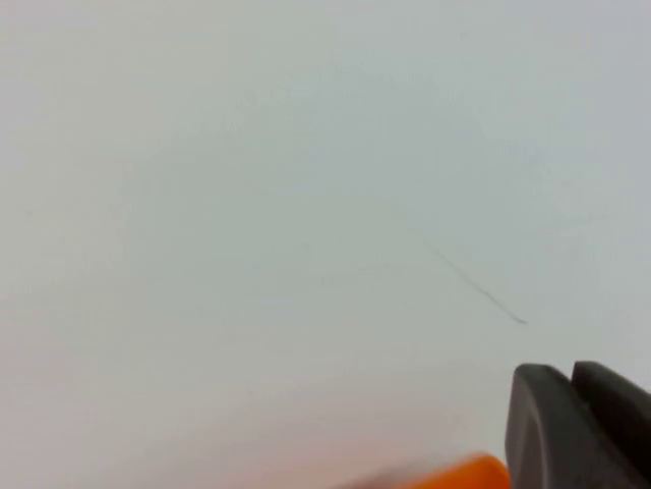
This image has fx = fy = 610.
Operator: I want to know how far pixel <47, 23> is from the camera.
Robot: The range from the camera to pixel <47, 23> is 11.4 inches.
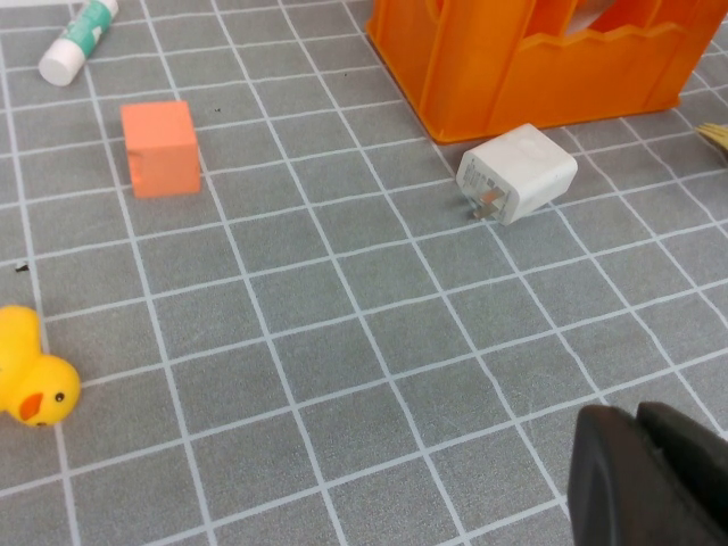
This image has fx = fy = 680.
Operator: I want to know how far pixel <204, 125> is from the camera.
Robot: The range from the camera to pixel <204, 125> is 17.0 inches.
